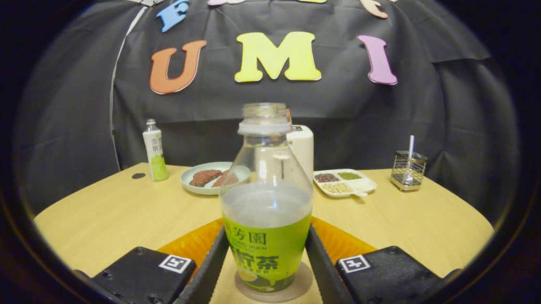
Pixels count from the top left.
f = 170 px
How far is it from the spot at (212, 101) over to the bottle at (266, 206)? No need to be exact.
About 25 in
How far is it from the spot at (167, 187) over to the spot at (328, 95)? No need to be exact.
About 26 in
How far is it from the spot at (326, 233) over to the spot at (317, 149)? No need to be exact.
About 22 in
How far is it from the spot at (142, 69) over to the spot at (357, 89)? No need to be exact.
About 40 in
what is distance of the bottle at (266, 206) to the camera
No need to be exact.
About 4 in
